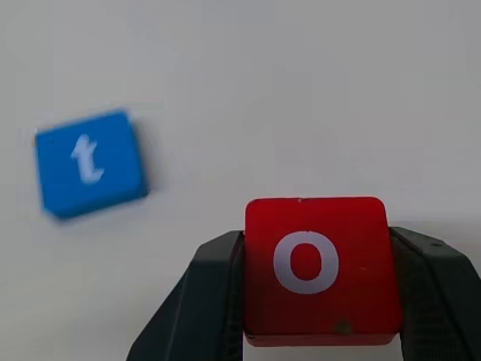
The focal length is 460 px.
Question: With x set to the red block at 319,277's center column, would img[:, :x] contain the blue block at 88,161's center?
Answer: yes

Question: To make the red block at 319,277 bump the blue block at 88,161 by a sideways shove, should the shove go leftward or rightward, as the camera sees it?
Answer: leftward

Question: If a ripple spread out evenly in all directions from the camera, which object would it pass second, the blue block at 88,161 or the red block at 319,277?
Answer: the blue block

